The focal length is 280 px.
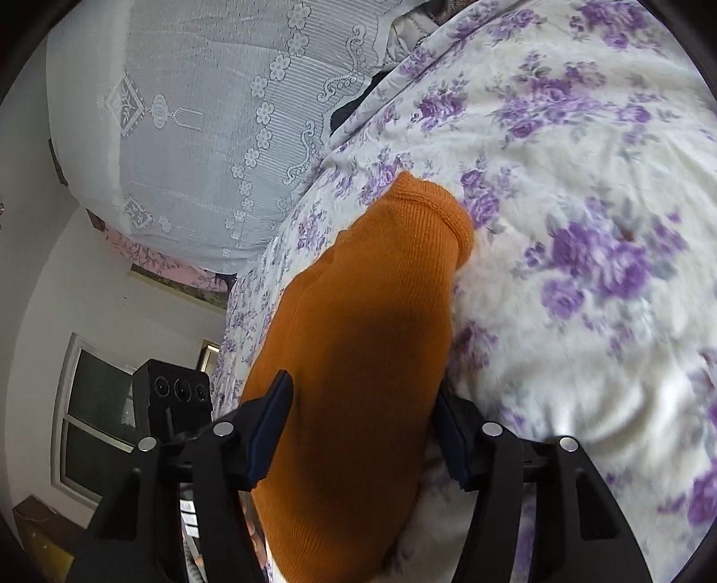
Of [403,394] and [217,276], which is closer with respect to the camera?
[403,394]

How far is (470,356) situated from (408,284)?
1.54 inches

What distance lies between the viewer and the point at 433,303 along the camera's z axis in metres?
0.101

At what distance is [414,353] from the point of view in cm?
9.8

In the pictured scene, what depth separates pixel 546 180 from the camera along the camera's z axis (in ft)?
0.291

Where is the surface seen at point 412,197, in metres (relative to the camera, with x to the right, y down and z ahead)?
(0.023, -0.048, 0.115)

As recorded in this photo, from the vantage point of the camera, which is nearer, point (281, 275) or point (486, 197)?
point (486, 197)

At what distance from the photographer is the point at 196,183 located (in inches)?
23.08

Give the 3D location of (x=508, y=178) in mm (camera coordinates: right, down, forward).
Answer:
(72, -61, 110)

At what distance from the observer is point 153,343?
1384mm

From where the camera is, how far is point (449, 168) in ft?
0.503

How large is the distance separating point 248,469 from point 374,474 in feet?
0.157

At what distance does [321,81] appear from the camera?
0.351 metres

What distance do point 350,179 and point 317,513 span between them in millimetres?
302

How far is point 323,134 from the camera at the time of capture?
0.459 m

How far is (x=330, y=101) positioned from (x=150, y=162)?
523 millimetres

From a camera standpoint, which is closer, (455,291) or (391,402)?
(391,402)
